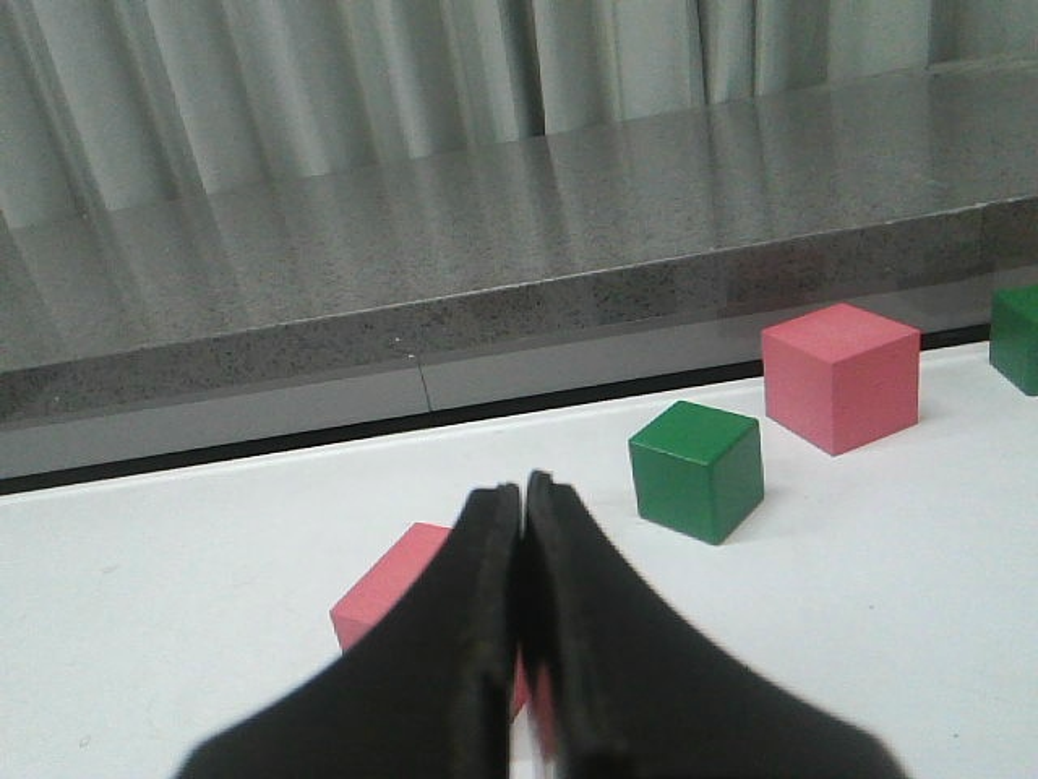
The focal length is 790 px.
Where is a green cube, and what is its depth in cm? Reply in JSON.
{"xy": [698, 469], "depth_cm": 38.8}
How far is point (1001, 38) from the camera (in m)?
1.103
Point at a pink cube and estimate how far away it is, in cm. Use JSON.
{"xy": [840, 364], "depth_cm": 43.2}
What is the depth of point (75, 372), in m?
0.558
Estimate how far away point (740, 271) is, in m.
0.521
